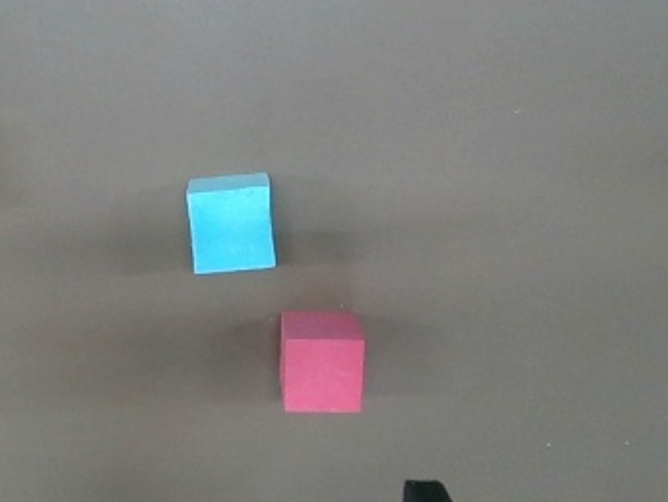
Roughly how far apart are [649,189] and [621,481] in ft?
0.841

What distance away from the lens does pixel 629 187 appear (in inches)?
25.12

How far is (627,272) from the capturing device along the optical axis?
65.8cm

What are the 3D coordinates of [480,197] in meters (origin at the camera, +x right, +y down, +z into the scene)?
(0.113, -0.043, 0.624)

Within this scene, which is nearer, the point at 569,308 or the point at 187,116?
the point at 187,116

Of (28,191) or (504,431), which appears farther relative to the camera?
(504,431)

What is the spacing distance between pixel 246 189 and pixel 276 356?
0.166 meters

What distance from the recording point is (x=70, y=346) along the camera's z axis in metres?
0.613

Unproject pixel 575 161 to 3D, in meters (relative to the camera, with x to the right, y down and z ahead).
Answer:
(0.186, -0.071, 0.627)

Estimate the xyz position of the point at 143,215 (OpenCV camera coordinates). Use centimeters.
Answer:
(-15.0, -2.8, 59.2)

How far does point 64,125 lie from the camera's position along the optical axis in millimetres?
565

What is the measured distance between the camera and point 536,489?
0.703 meters

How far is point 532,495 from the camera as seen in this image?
704 millimetres

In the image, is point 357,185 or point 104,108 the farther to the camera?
point 357,185

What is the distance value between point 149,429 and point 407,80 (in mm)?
354

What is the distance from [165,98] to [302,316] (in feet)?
0.663

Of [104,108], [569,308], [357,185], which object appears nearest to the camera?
[104,108]

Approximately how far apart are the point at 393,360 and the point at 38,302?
29.4 cm

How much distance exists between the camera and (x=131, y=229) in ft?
1.947

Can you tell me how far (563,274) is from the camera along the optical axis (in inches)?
25.64

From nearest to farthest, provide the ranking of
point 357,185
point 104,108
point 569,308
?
point 104,108 < point 357,185 < point 569,308

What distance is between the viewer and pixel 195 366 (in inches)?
24.87

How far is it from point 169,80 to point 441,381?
1.090 feet
